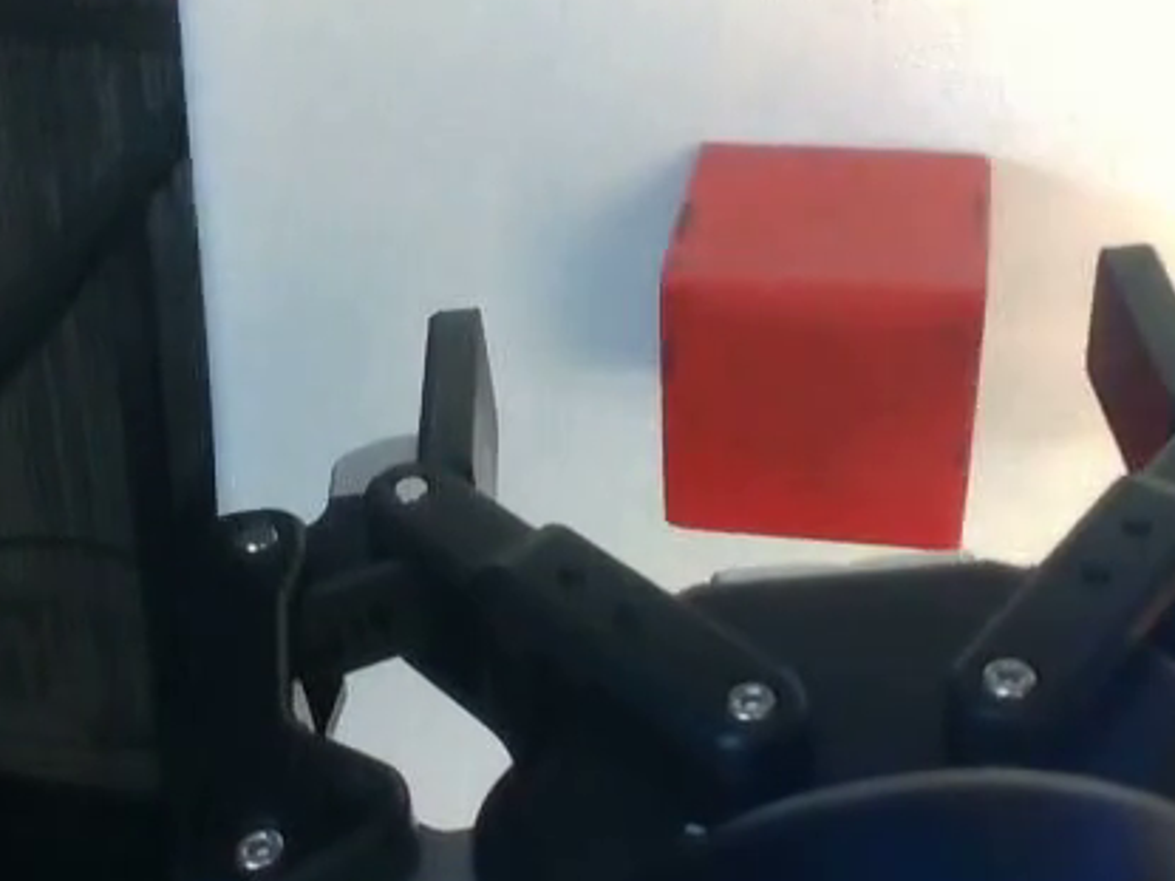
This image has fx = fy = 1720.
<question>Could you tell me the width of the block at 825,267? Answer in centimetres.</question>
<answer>4.7 cm.</answer>
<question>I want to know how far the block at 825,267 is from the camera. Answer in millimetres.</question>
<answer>258 mm.</answer>
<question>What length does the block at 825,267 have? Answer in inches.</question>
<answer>2.6 in.</answer>
